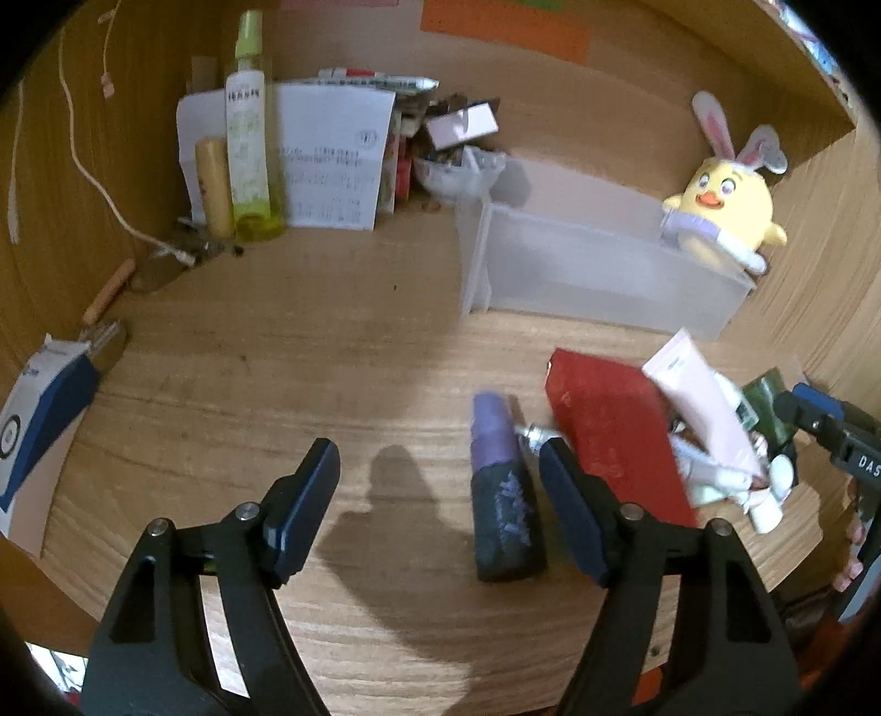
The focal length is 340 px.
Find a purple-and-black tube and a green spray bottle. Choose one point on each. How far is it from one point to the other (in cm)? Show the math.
Purple-and-black tube: pixel (501, 485), depth ≈ 11.8 cm
Green spray bottle: pixel (251, 138), depth ≈ 20.1 cm
Offset in the image plane ≈ 28.6 cm
Depth offset = 20.1 − 11.8 = 8.3 cm
Distance = √(offset in the image plane² + depth offset²) = √(28.6² + 8.3²) = 29.8 cm
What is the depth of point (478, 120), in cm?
29.4
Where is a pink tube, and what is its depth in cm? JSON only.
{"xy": [700, 408], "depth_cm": 14.4}
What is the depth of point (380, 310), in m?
0.218
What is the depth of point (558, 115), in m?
0.339
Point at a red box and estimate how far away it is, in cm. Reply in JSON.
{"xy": [617, 441], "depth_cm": 12.2}
